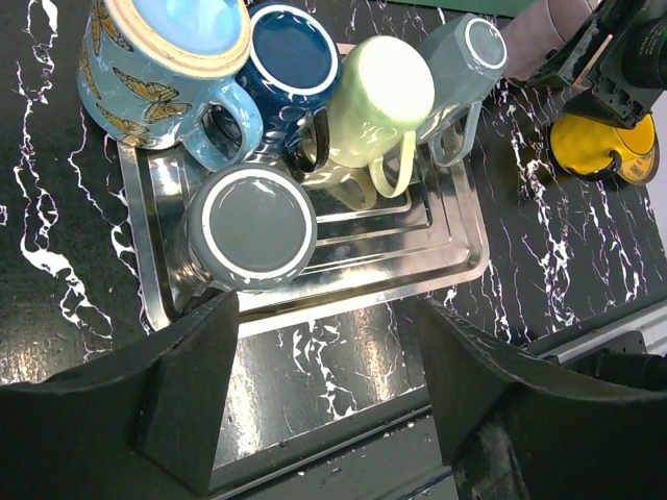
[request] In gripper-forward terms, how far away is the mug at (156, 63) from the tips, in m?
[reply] Approx. 0.133 m.
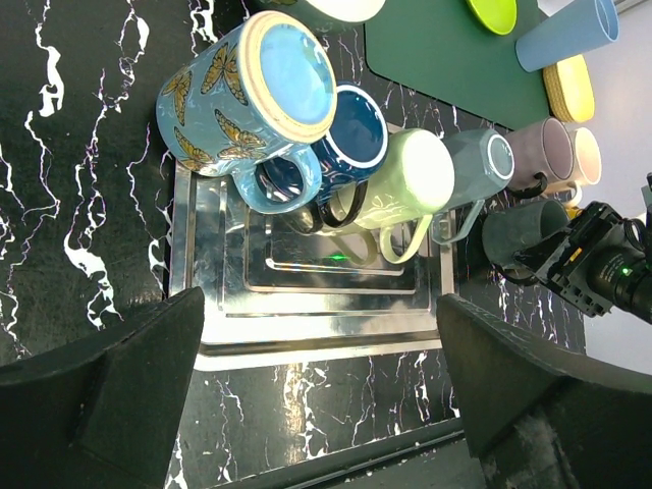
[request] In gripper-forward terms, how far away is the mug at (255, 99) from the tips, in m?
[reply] Approx. 0.132 m.
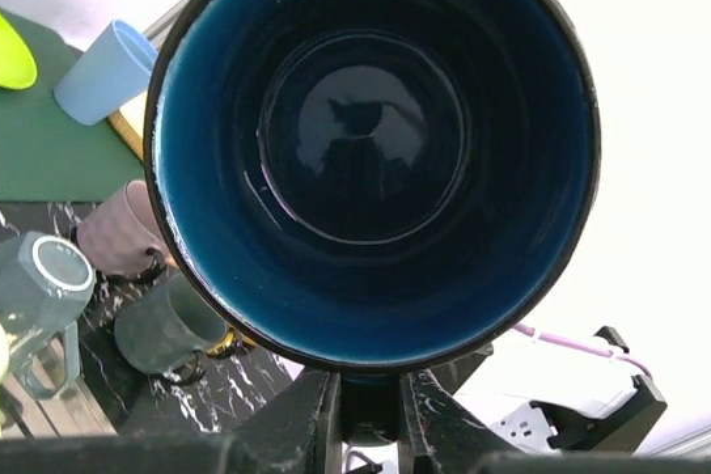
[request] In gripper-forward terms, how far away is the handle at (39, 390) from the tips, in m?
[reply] Approx. 0.119 m.
